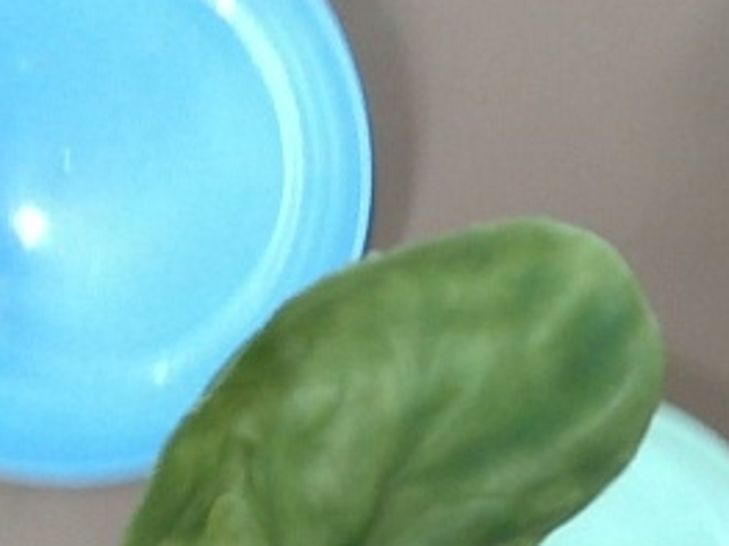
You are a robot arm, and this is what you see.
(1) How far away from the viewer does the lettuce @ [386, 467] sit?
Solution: The camera's distance to the lettuce @ [386, 467] comes out to 142 millimetres.
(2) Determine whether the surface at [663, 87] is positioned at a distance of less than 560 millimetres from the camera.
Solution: yes
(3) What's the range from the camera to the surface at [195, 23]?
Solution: As far as I can tell, the surface at [195, 23] is 340 millimetres from the camera.
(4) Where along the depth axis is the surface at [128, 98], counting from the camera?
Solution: Measured from the camera, the surface at [128, 98] is 348 millimetres away.
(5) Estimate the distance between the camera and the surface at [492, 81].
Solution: The camera depth at the surface at [492, 81] is 345 millimetres.
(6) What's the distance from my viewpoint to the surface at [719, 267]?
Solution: The depth of the surface at [719, 267] is 351 millimetres.
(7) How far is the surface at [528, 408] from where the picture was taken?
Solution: From where the picture was taken, the surface at [528, 408] is about 140 millimetres away.
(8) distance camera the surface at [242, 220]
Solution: From where the picture was taken, the surface at [242, 220] is about 352 millimetres away.
